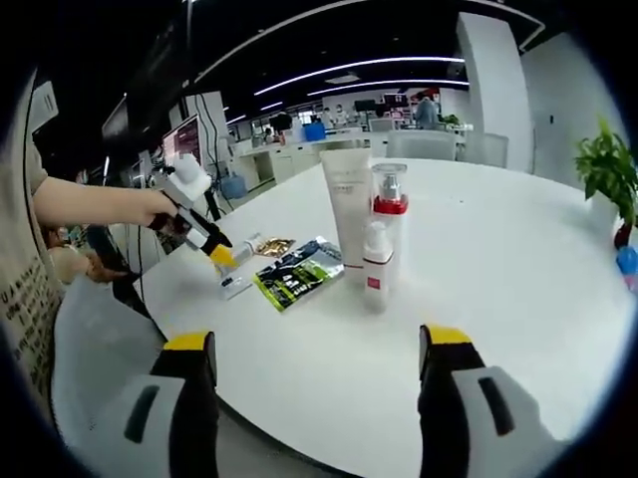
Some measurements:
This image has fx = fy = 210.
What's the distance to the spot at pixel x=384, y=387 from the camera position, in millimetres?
Approximately 160 mm.
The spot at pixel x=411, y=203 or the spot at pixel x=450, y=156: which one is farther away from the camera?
The spot at pixel x=450, y=156.
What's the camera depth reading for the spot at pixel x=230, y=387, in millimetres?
Approximately 180 mm.
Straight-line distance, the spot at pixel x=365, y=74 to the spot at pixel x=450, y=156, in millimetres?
Approximately 5053 mm.
